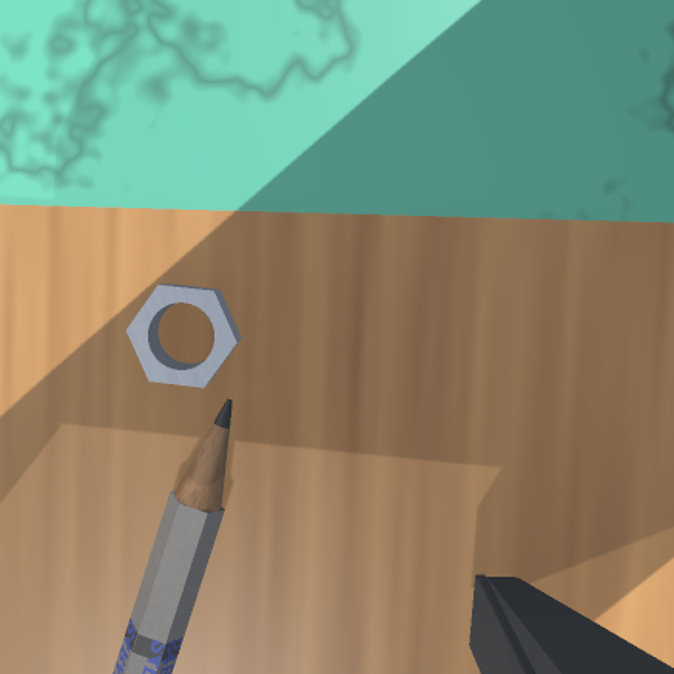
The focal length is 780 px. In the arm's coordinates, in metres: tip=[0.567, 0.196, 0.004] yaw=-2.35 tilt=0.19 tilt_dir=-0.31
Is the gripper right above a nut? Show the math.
Nut: pixel (156, 353)
Spot straight below the gripper: (209, 570)
Error right in the picture: about -0.007 m
Error up in the picture: about 0.031 m
Picture right, in the arm's axes = (cos(yaw), sin(yaw)) = (cos(-2.35), sin(-2.35)) = (-0.703, -0.711)
Picture up, in the arm's axes = (-sin(yaw), cos(yaw)) = (0.711, -0.703)
Move = error right * picture right + error up * picture up = -0.007 * (-0.703, -0.711) + 0.031 * (0.711, -0.703) = (0.027, -0.017) m
Goal = tip + move = (0.567, 0.196) + (0.027, -0.017) = (0.594, 0.179) m
Length of the move = sqrt(0.027^2 + (-0.017)^2) = 0.032 m
Lined up (within 0.02 m)? 0.032 >= 0.02, so no
